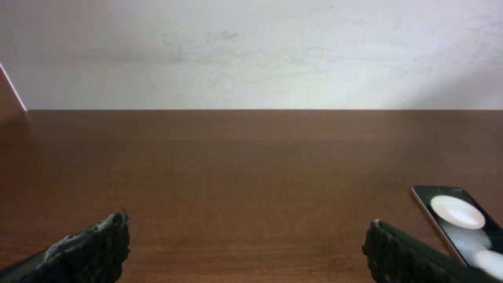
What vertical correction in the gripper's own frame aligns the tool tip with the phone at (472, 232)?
0.157 metres down

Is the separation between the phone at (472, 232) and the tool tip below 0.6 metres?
yes

